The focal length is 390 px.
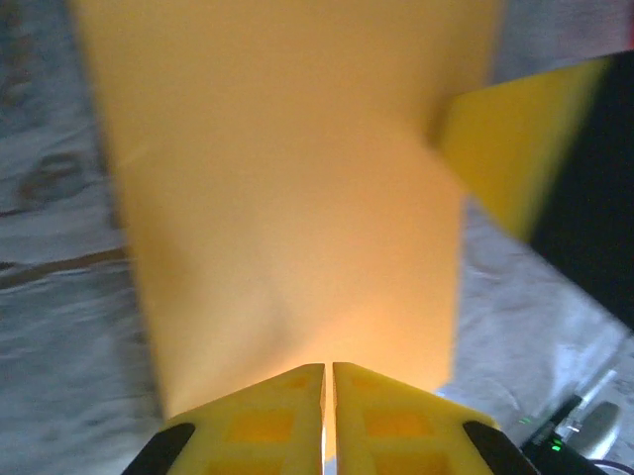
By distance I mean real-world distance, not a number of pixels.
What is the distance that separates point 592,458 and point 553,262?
1.791 feet

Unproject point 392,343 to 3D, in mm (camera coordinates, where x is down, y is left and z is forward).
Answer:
(37, -25, 134)

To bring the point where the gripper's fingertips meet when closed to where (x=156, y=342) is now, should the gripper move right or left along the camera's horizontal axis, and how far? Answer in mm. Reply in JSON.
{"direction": "left", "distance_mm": 34}

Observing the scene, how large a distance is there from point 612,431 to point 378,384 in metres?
0.65

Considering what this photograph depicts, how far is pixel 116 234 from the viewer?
0.06m

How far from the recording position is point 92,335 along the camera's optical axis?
67 millimetres

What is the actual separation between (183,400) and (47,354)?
31mm

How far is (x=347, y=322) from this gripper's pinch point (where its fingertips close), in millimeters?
23

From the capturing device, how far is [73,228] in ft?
0.19

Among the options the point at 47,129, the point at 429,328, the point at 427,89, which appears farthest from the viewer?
the point at 429,328

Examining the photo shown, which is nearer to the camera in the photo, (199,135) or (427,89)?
(199,135)

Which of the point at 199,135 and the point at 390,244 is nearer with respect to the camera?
the point at 199,135

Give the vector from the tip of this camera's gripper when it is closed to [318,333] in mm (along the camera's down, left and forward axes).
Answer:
(-9, 2, 13)

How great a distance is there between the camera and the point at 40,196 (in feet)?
0.18

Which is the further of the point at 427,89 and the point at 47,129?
the point at 427,89

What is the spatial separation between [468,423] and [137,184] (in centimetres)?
6.6

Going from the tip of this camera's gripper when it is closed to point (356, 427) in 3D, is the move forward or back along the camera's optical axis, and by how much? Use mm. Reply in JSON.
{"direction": "back", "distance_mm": 31}

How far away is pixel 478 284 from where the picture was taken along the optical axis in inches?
6.29

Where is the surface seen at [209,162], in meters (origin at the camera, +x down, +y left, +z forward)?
(-0.013, 0.020, 0.068)

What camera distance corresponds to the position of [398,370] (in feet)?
0.47

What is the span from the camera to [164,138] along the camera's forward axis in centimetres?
6.2

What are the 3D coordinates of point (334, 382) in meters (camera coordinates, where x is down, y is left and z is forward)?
(0.030, -0.003, 0.079)

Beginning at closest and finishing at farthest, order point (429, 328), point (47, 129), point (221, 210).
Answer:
1. point (47, 129)
2. point (221, 210)
3. point (429, 328)

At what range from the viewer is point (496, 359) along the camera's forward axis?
21.3 centimetres

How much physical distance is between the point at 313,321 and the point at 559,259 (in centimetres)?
5.9

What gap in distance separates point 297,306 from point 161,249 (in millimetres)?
39

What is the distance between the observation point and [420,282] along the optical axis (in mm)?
130
